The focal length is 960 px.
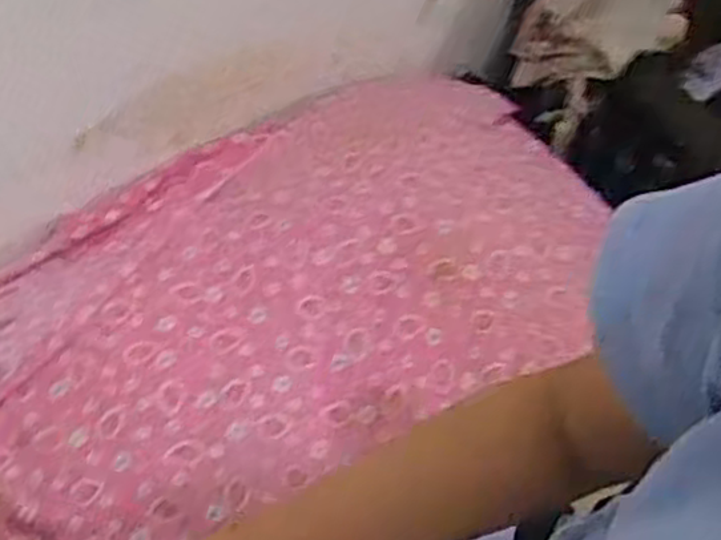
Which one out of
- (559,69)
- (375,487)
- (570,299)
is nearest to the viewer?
(375,487)

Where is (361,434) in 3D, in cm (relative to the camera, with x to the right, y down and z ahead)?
(0.1, 15.3, 89.3)

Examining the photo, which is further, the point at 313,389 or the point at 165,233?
the point at 165,233

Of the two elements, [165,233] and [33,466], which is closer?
[33,466]

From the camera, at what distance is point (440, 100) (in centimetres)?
108.2

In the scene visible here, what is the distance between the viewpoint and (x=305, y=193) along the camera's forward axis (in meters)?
1.005

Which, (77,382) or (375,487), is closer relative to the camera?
(375,487)

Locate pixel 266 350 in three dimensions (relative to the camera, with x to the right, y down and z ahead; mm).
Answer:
(-90, 77, 919)

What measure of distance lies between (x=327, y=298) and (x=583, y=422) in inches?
19.19

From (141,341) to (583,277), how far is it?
450mm

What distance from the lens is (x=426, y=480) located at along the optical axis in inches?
19.20

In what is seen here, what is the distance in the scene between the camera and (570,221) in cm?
105.1

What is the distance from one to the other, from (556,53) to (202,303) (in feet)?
1.735

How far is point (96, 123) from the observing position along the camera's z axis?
1061 millimetres

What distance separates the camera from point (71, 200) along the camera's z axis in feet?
3.602

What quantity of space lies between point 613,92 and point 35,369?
740mm

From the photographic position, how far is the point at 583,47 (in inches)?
44.34

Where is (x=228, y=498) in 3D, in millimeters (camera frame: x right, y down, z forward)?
(-118, 204, 859)

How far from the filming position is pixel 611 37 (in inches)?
44.36

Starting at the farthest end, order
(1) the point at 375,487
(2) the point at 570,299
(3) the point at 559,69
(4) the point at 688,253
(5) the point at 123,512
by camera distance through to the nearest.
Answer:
(3) the point at 559,69, (2) the point at 570,299, (5) the point at 123,512, (1) the point at 375,487, (4) the point at 688,253

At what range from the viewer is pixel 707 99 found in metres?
1.292

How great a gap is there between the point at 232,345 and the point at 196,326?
40mm

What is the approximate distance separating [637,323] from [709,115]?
0.964 meters
